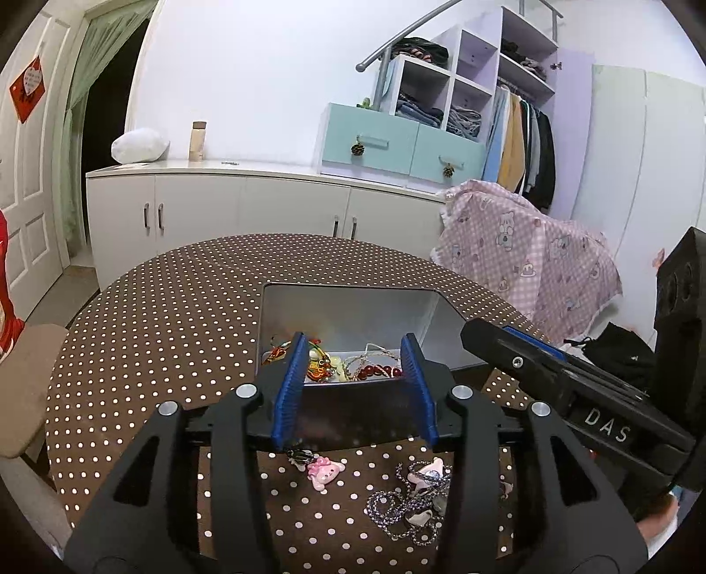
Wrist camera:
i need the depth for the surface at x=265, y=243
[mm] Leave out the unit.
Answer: 423
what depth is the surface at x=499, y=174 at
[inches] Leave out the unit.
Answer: 41.1
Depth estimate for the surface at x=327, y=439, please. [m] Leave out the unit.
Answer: 0.134
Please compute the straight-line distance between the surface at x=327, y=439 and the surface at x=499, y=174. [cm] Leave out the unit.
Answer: 124.7
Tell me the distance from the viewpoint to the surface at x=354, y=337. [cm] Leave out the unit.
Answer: 22.2
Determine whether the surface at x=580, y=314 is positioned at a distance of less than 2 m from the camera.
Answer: yep
